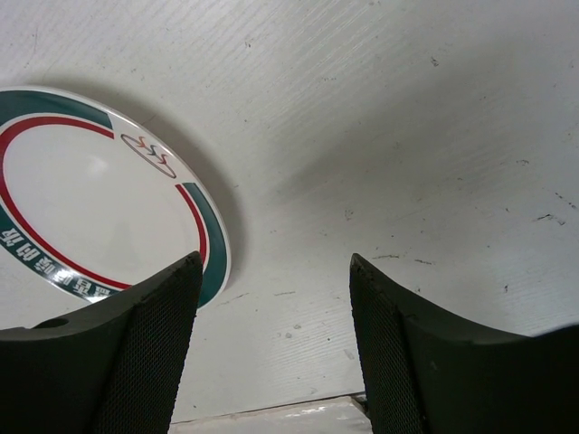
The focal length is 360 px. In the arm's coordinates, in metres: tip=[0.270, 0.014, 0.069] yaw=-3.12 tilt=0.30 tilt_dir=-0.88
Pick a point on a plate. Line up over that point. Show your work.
Plate: pixel (103, 207)
Where the gripper would land: (299, 186)
Error right in the picture ≈ -0.130 m
Error up in the picture ≈ -0.031 m
Picture right, in the arm's axes = (cos(yaw), sin(yaw)) = (cos(-3.12), sin(-3.12)) = (-1.000, -0.022)
Picture up, in the arm's axes = (-sin(yaw), cos(yaw)) = (0.022, -1.000)
Move = error right × picture right + error up × picture up = -0.130 × (-1.000, -0.022) + (-0.031) × (0.022, -1.000) = (0.129, 0.034) m
Goal = tip + move = (0.270, 0.014) + (0.129, 0.034) = (0.399, 0.048) m
Distance to move = √(0.129² + 0.034²) = 0.133 m
Already lined up (within 0.02 m)? 0.133 ≥ 0.02, so no
